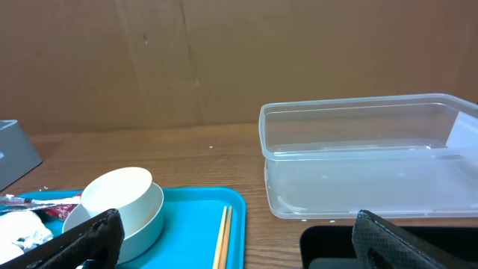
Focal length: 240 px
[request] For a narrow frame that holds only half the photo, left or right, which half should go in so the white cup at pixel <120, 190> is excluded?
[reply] right
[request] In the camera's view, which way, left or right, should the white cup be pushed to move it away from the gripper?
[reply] left
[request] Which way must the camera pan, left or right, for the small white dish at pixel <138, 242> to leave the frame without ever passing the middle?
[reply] right
